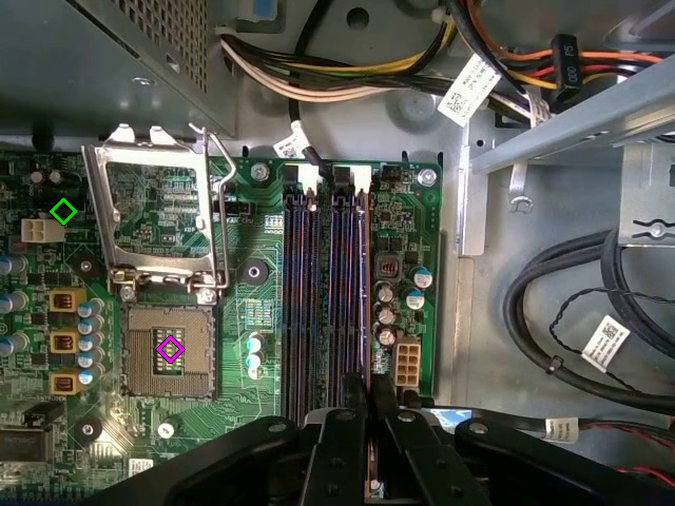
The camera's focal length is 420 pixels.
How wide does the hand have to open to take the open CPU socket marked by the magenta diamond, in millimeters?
The open CPU socket marked by the magenta diamond measures 40 mm across.
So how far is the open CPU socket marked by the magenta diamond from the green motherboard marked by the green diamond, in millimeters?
The direct distance between the open CPU socket marked by the magenta diamond and the green motherboard marked by the green diamond works out to 76 mm.
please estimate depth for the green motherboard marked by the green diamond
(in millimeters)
The distance from the camera to the green motherboard marked by the green diamond is 180 mm.
